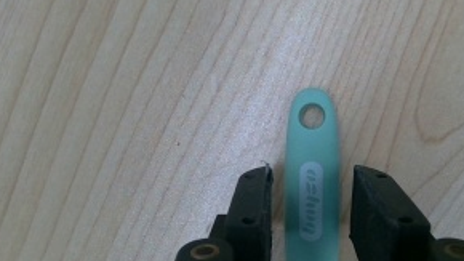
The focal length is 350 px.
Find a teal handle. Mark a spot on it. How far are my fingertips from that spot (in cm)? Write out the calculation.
Where the fingertips would meet: pixel (308, 196), depth: about 11.2 cm
Teal handle: pixel (312, 157), depth: about 9.2 cm
Forward = object depth - fingertip depth = 9.2 - 11.2 = -2.0 cm
Right of the fingertips: about -0.1 cm
Down from the fingertips: about -1.1 cm
Straight-line distance = sqrt(forward^2 + right^2 + down^2) = sqrt((-2.0)^2 + (-0.1)^2 + (-1.1)^2) = 2.3 cm
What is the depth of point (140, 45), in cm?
11.1
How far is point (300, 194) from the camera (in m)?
0.093
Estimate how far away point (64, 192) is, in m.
0.120
